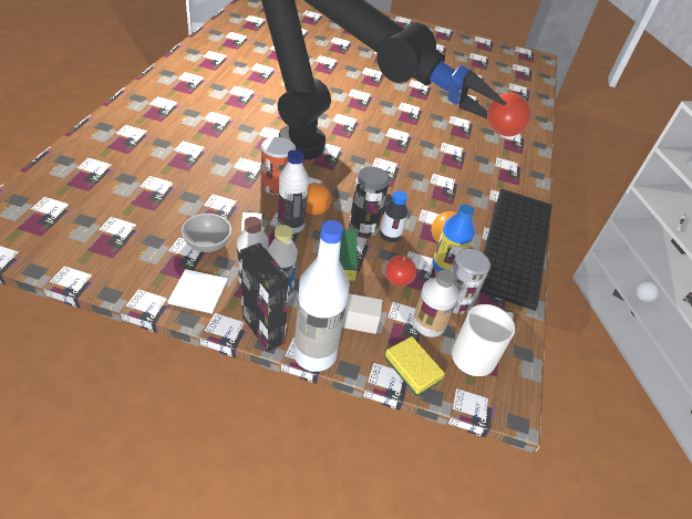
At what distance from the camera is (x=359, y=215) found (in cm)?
114.1

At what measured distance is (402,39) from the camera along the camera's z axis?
41.47 inches

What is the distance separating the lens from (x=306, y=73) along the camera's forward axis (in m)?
1.24

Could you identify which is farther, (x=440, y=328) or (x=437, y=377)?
(x=440, y=328)

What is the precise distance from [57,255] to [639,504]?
1.57 metres

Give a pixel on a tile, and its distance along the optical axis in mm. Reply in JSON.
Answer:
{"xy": [198, 291], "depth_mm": 1022}

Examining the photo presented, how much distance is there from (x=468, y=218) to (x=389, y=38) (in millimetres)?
382

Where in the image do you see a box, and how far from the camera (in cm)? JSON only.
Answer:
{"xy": [264, 296], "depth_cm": 86.4}

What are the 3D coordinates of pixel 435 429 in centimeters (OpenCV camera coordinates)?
(25.8, 49.1, 156.1)

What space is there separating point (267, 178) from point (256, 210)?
77 mm

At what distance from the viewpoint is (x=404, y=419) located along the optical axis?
1572 millimetres

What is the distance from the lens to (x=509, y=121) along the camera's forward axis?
103.5cm

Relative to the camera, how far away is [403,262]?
1066 millimetres

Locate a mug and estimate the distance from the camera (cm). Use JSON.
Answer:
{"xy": [478, 350], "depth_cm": 91.9}

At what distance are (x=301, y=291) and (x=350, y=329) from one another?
0.721 ft

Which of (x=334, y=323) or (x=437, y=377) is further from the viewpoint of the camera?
(x=437, y=377)

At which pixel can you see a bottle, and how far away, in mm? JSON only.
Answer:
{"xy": [454, 238], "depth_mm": 1066}

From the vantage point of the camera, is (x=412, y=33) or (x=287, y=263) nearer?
(x=287, y=263)

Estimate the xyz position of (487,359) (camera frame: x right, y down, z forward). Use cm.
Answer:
(24.3, 17.1, 93.0)

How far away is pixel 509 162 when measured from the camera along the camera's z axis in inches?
57.49

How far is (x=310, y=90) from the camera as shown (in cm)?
126.2
